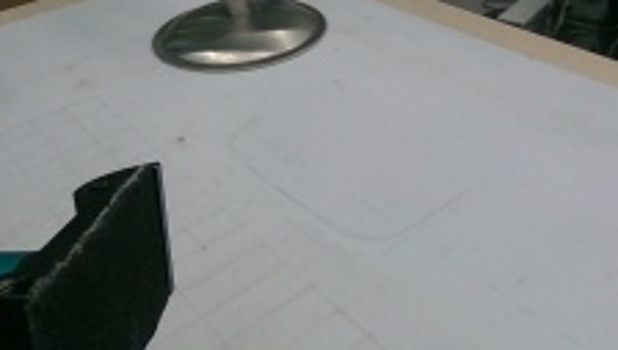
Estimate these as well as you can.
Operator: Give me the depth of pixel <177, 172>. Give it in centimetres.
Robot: Approx. 36.0 cm
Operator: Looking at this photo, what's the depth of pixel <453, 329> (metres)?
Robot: Approx. 0.250 m
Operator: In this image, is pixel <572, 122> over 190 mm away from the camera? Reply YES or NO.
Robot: YES
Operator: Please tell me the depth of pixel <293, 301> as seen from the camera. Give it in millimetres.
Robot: Approx. 271 mm
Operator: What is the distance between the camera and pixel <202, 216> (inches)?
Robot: Approx. 12.8 in
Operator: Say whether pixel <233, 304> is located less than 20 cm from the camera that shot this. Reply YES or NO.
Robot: NO
